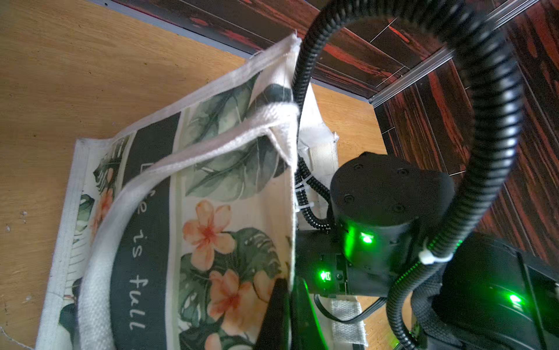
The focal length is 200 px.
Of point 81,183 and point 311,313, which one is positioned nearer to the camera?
point 311,313

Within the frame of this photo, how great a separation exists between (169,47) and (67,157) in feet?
0.82

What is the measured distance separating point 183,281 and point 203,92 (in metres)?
0.13

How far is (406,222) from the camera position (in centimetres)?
10.8

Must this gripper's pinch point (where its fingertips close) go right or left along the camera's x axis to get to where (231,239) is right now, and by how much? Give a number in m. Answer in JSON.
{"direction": "left", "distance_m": 0.030}

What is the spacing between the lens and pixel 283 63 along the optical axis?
0.379ft

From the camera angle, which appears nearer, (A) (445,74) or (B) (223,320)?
(B) (223,320)

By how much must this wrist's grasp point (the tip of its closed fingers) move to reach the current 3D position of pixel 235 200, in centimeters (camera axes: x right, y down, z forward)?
(-2.9, -3.7, 1.8)

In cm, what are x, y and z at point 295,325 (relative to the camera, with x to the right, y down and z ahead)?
(0.4, 4.9, 6.9)

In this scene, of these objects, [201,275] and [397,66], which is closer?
[201,275]

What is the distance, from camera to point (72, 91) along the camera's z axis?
26.9 centimetres

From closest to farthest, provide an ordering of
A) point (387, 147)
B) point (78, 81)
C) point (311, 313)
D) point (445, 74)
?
1. point (311, 313)
2. point (78, 81)
3. point (445, 74)
4. point (387, 147)

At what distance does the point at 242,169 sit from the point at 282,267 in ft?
0.18

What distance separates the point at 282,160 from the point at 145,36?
42.0cm

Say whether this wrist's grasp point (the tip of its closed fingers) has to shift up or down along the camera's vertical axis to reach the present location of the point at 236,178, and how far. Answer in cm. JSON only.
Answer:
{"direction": "up", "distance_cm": 4.9}

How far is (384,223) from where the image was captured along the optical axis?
0.363 feet

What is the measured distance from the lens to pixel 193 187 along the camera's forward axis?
0.423ft

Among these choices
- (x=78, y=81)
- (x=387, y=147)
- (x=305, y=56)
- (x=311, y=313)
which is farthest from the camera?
(x=387, y=147)

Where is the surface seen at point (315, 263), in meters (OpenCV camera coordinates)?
(0.027, 0.072, 0.173)

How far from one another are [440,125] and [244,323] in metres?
0.80

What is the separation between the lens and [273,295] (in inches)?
3.16

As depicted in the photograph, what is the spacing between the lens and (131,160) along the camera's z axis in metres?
0.18

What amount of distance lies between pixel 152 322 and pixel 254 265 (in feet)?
0.30

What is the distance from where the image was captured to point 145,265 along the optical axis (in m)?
0.14

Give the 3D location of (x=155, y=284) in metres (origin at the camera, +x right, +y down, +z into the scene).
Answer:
(-0.087, 0.069, 0.132)

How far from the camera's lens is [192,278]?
11.7 cm

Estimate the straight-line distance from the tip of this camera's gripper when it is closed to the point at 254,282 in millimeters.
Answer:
15
